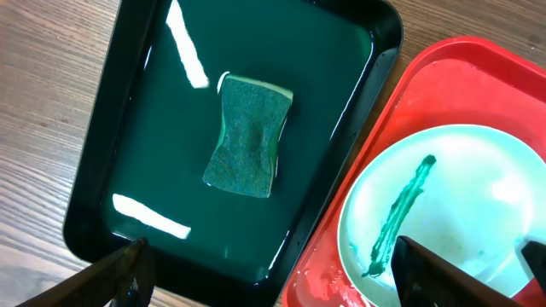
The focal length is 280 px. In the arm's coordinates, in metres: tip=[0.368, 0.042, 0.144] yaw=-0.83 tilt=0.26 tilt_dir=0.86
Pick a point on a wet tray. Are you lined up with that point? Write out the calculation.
Wet tray: at (316, 47)
Going straight down, the gripper lands at: (277, 163)
Offset right in the image: about 0.030 m
Offset up in the image: about 0.093 m
Image right, in the arm's axes = (cos(yaw), sin(yaw)) = (cos(-0.83), sin(-0.83)) = (0.675, -0.738)
Image up, in the arm's axes = (-sin(yaw), cos(yaw)) = (0.738, 0.675)
Move = offset right * image right + offset up * image up = 0.030 * (0.675, -0.738) + 0.093 * (0.738, 0.675) = (0.089, 0.041) m
New position = tip + move = (0.368, 0.042) + (0.089, 0.041) = (0.457, 0.083) m
Distance to move = sqrt(0.089^2 + 0.041^2) = 0.098 m
Lined up (within 0.02 m)? 0.098 >= 0.02, so no
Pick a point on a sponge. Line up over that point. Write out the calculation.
Sponge: at (257, 101)
Going straight down, the gripper lands at: (277, 163)
Offset right in the image: about -0.016 m
Offset up in the image: about 0.050 m
Image right, in the arm's axes = (cos(yaw), sin(yaw)) = (cos(-0.83), sin(-0.83)) = (0.675, -0.738)
Image up, in the arm's axes = (-sin(yaw), cos(yaw)) = (0.738, 0.675)
Move = offset right * image right + offset up * image up = -0.016 * (0.675, -0.738) + 0.050 * (0.738, 0.675) = (0.026, 0.046) m
New position = tip + move = (0.368, 0.042) + (0.026, 0.046) = (0.394, 0.088) m
Distance to move = sqrt(0.026^2 + 0.046^2) = 0.053 m
Already lined up (within 0.02 m)? 0.053 >= 0.02, so no
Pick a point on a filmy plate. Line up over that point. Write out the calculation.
Filmy plate: at (476, 213)
Going straight down, the gripper lands at: (277, 163)
Offset right in the image: about 0.183 m
Offset up in the image: about -0.048 m
Image right, in the arm's axes = (cos(yaw), sin(yaw)) = (cos(-0.83), sin(-0.83)) = (0.675, -0.738)
Image up, in the arm's axes = (-sin(yaw), cos(yaw)) = (0.738, 0.675)
Move = offset right * image right + offset up * image up = 0.183 * (0.675, -0.738) + (-0.048) * (0.738, 0.675) = (0.088, -0.167) m
New position = tip + move = (0.368, 0.042) + (0.088, -0.167) = (0.456, -0.125) m
Distance to move = sqrt(0.088^2 + (-0.167)^2) = 0.189 m
Already lined up (within 0.02 m)? 0.189 >= 0.02, so no
